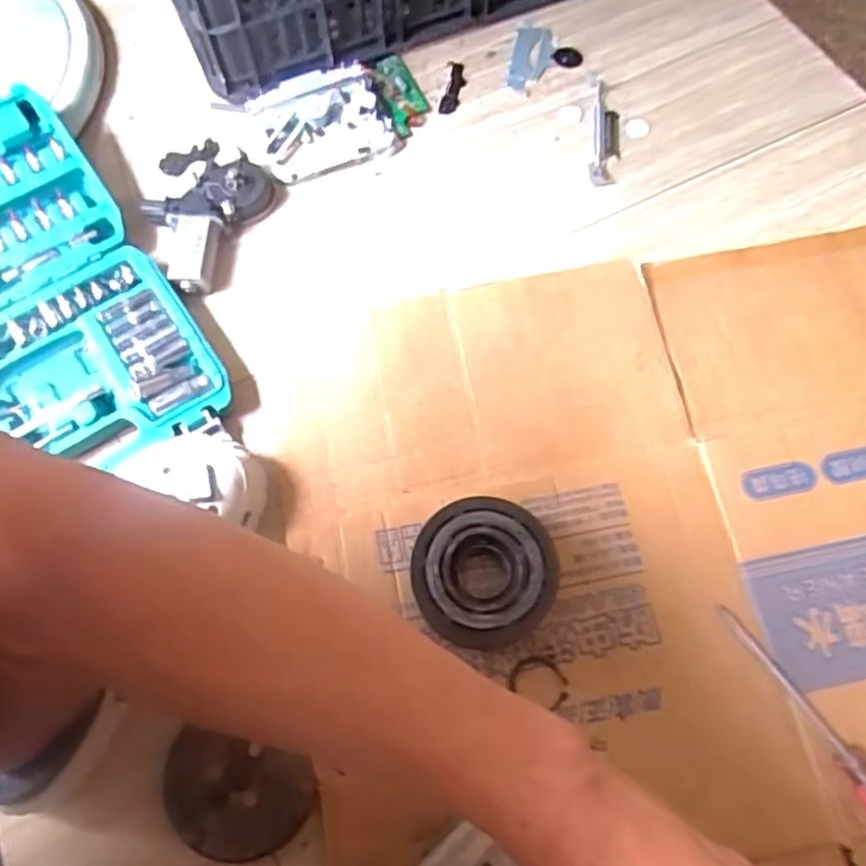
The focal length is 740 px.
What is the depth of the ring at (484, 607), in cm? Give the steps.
Opposite edges: (484, 495), (484, 650)
Physical span ~ 11.2 cm
Apparent span = 650 - 495 = 155 px
Distance = focal length * physical span / apparent span = 740 * 11.2 / 155 = 53.5 cm
